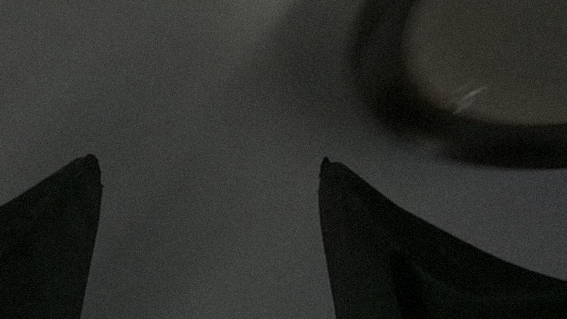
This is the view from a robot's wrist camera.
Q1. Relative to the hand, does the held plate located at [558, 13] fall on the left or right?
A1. right

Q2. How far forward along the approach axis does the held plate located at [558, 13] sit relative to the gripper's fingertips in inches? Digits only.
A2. 4.0

